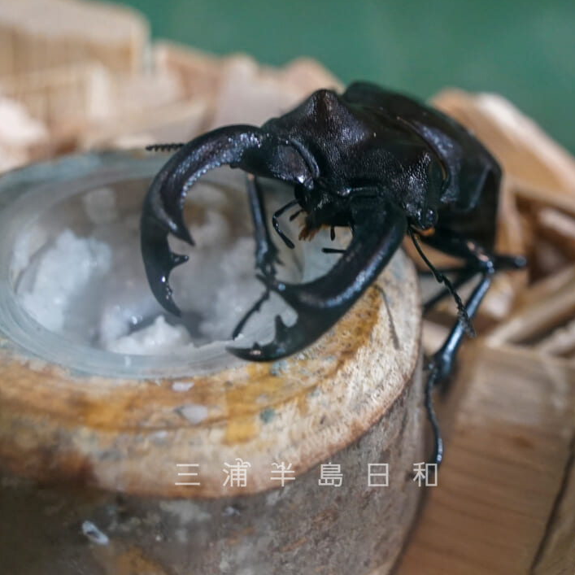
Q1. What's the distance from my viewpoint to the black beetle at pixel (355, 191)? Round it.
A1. 0.15 m

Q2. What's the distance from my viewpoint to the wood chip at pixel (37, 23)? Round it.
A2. 0.28 m

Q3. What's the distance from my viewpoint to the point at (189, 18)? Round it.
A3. 0.35 m

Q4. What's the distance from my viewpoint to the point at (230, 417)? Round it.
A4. 0.14 m

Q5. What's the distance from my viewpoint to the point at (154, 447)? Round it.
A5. 0.14 m

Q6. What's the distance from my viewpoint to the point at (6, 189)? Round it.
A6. 0.18 m

